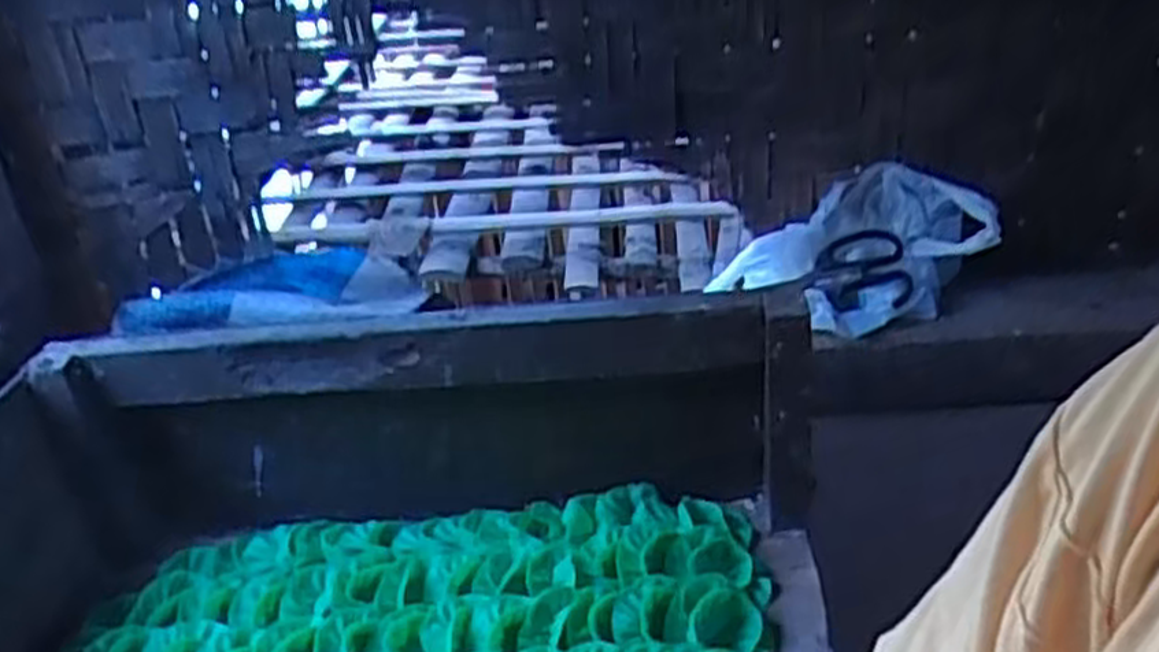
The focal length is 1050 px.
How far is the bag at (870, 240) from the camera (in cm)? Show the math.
Opposite edges: (704, 292), (998, 210)
True span ≈ 24.3 cm
Span in the image = √((998 − 704)² + (292 − 210)²) = 305 px
Distance = focal length × true span ÷ span in the image = 1050 × 24.3 ÷ 305 = 83.7 cm
